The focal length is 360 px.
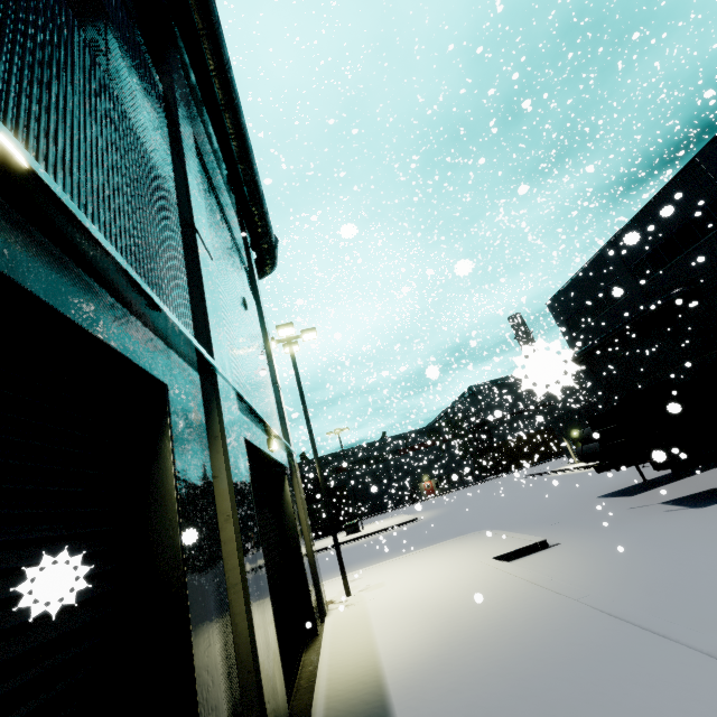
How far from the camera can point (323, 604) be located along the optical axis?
10586 millimetres

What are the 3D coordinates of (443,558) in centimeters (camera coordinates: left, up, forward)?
(-312, -737, 1322)

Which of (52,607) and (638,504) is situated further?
(638,504)

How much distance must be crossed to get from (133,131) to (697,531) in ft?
46.9

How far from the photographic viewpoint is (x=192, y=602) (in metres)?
3.02

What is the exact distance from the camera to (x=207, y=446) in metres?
4.38

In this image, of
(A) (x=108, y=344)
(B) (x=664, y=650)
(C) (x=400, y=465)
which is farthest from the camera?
(C) (x=400, y=465)

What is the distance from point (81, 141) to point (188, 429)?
9.21 ft

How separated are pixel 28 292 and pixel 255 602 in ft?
12.4

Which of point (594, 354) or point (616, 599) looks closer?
point (616, 599)

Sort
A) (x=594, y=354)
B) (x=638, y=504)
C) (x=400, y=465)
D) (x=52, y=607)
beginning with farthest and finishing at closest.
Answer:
(x=400, y=465)
(x=594, y=354)
(x=638, y=504)
(x=52, y=607)

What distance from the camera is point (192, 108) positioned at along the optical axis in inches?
398

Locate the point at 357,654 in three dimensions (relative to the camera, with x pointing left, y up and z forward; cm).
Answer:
(1, -598, 723)

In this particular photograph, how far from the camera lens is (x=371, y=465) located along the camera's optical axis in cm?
5969

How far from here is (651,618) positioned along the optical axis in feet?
17.4

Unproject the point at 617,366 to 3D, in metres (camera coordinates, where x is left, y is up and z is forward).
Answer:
(-20.87, -0.68, 28.84)

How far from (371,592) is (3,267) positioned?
42.1 ft

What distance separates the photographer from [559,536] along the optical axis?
1255 centimetres

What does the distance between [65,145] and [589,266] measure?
34.2m

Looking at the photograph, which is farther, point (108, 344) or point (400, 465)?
point (400, 465)

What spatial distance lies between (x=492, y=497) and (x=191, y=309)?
1267 inches

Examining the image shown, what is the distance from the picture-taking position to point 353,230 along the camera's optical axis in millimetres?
3254

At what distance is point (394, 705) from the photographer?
5.17 meters
